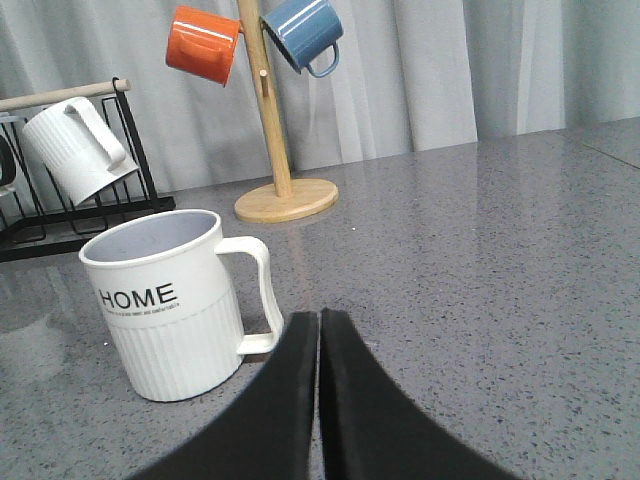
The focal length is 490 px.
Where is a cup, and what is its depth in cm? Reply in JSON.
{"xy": [171, 301], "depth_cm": 27.4}
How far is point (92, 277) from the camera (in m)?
0.276
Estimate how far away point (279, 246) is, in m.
0.503
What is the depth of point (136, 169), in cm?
57.5
